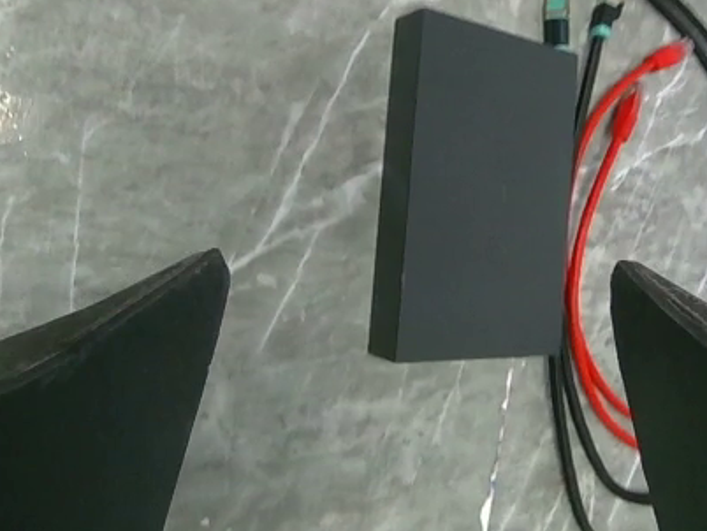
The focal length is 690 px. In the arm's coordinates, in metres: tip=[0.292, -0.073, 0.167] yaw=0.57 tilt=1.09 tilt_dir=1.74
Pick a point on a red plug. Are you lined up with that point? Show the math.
Red plug: at (626, 113)
Spot straight below the gripper: (196, 253)
Offset right in the image: about 0.243 m
Offset up in the image: about 0.081 m
Image right, in the arm's axes = (cos(yaw), sin(yaw)) = (cos(0.57), sin(0.57)) = (0.842, 0.540)
Image up, in the arm's axes = (-sin(yaw), cos(yaw)) = (-0.540, 0.842)
Move = offset right * image right + offset up * image up = 0.243 * (0.842, 0.540) + 0.081 * (-0.540, 0.842) = (0.161, 0.199) m
Target = tip + move = (0.292, -0.073) + (0.161, 0.199) = (0.453, 0.126) m
Length of the move = sqrt(0.161^2 + 0.199^2) = 0.256 m
Lined up (within 0.02 m)? 0.256 >= 0.02, so no
